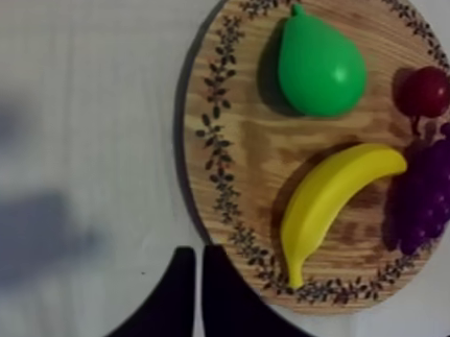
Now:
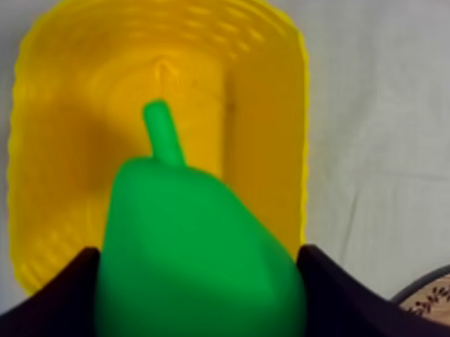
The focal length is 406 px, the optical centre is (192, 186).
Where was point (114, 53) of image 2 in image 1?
out of view
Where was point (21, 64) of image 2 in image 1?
out of view
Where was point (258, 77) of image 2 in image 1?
out of view
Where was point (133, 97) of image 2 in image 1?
out of view
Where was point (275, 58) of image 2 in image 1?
out of view
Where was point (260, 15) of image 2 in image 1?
out of view
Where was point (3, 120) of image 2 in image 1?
out of view
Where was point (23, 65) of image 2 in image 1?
out of view
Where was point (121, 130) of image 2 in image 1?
out of view
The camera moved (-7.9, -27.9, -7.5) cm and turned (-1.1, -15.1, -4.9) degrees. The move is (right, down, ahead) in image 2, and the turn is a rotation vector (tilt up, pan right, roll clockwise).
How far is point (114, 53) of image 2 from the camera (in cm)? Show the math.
Same point in image 1: out of view, so can't triangulate
Estimated depth ≈ 31.8 cm
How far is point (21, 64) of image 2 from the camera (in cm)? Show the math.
Same point in image 1: out of view, so can't triangulate
Estimated depth ≈ 23.1 cm
